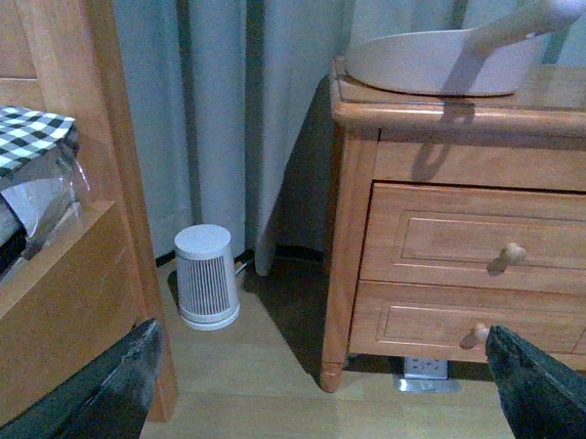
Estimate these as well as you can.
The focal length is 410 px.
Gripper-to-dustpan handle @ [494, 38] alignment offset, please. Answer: right: 18.9 cm; up: 5.2 cm
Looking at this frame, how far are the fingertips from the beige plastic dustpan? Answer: 44.6 cm
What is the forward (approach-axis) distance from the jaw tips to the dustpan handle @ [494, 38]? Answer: 35.7 cm
